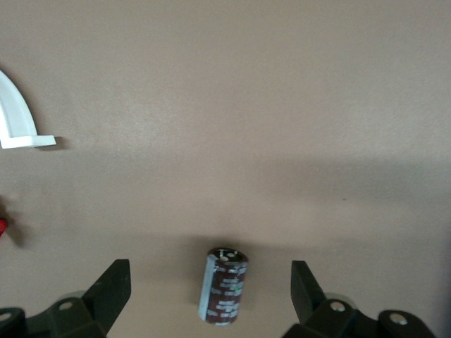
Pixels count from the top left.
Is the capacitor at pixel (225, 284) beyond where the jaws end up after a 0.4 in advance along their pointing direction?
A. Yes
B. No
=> A.
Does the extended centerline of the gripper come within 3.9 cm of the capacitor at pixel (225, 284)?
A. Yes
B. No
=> A.
